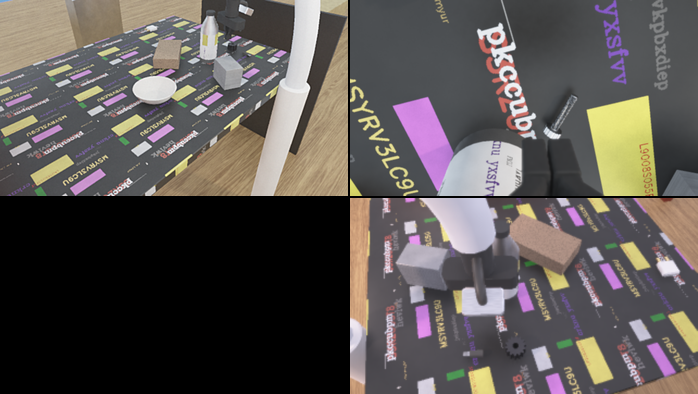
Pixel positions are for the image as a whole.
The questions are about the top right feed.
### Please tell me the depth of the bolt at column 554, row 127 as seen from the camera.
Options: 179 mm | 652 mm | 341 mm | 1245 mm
179 mm

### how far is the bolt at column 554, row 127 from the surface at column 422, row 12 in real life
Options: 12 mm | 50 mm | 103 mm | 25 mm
103 mm

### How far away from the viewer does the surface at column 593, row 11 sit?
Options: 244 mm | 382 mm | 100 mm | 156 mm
156 mm

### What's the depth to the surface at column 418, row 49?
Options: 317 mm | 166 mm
166 mm

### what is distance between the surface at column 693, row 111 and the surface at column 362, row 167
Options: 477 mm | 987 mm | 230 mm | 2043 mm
230 mm

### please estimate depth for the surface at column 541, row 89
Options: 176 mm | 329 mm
176 mm

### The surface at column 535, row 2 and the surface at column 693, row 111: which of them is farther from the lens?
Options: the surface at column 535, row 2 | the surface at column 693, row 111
the surface at column 693, row 111

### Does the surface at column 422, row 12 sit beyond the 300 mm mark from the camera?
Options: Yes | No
No

